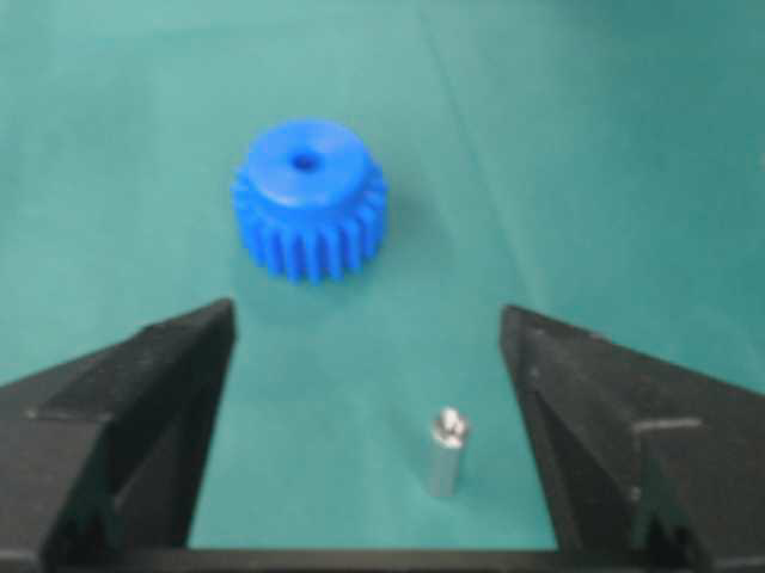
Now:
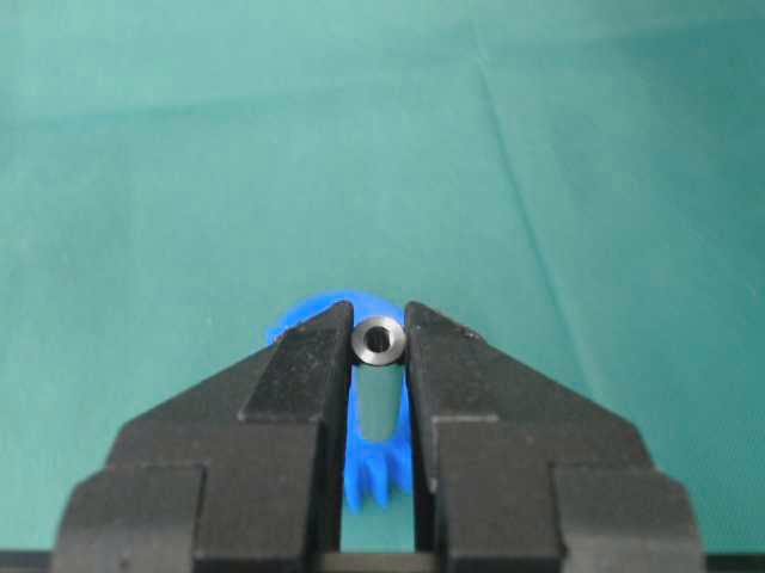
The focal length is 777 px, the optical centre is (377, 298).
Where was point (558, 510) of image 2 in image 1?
on the gripper
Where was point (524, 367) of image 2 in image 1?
on the gripper
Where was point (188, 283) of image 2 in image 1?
[185, 142]
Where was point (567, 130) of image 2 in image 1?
[486, 39]
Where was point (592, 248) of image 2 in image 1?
[503, 117]
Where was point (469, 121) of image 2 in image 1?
[409, 33]
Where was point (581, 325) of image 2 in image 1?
[493, 167]
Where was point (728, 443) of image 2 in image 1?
[603, 241]
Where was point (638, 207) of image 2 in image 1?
[541, 89]
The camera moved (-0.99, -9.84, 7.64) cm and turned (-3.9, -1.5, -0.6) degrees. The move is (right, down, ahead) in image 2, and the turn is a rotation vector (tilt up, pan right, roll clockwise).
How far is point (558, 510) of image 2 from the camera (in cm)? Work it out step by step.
Same point in image 1: it moves with the camera, so can't triangulate
Depth ≈ 7.8 cm
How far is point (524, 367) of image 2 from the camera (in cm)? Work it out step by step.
Same point in image 1: it moves with the camera, so can't triangulate
Depth ≈ 11.3 cm
